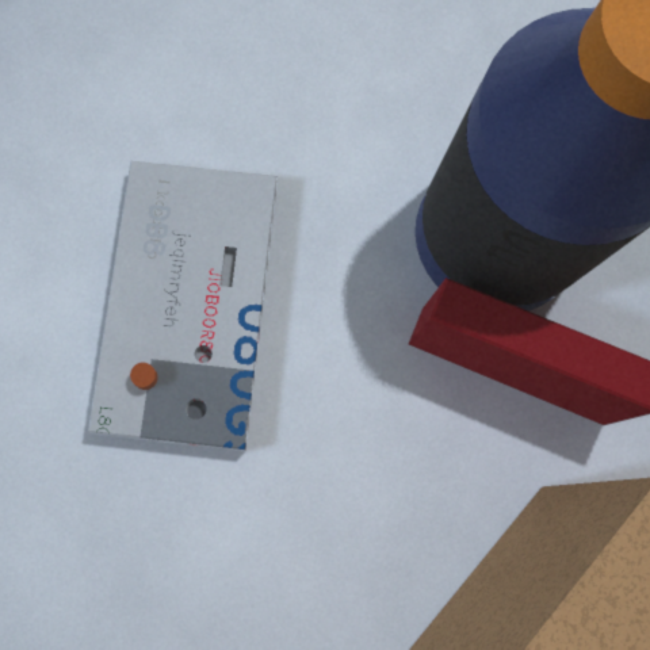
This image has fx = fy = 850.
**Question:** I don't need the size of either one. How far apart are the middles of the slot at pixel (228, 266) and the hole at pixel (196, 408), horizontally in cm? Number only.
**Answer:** 5.0

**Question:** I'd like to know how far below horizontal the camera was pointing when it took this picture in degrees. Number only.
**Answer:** 77

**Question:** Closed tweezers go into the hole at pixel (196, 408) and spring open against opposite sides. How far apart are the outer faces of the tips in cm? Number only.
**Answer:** 0.7

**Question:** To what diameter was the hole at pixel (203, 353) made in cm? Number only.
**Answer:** 0.6

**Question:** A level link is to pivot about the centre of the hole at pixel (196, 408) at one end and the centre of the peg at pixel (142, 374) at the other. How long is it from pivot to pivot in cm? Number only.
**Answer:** 2.0

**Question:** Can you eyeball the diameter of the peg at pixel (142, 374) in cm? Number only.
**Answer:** 0.8

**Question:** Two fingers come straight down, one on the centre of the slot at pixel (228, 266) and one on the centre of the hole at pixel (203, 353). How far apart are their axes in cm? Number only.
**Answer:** 3.1

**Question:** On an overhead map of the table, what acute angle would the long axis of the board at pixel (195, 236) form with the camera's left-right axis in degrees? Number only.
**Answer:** 84

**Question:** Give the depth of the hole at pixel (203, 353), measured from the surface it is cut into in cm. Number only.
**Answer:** 0.5

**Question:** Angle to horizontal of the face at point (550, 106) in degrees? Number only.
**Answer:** 58

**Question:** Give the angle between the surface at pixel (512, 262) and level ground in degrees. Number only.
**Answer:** 90

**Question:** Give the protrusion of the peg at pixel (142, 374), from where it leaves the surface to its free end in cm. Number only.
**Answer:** 0.7

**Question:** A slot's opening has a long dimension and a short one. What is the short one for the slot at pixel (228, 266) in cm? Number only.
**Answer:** 0.4

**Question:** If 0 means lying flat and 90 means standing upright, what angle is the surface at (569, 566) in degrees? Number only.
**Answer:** 90

